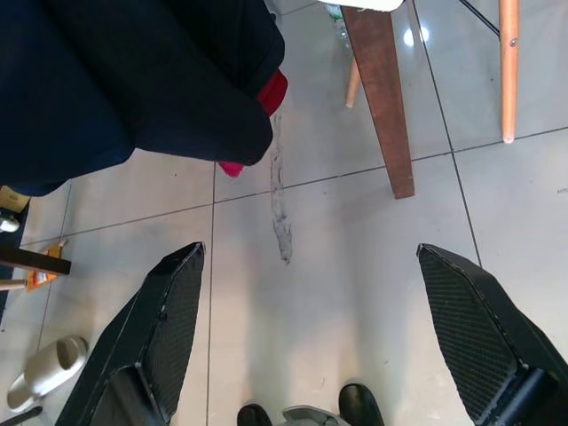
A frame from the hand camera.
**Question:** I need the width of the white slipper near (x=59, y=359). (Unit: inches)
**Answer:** approximately 4.0 inches

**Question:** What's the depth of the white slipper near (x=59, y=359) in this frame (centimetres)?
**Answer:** approximately 90.7 centimetres

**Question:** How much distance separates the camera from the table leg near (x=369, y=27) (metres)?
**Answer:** approximately 0.308 metres

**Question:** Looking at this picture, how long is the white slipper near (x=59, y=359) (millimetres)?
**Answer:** approximately 252 millimetres

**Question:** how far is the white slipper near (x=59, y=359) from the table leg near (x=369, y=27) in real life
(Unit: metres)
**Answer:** approximately 1.039 metres

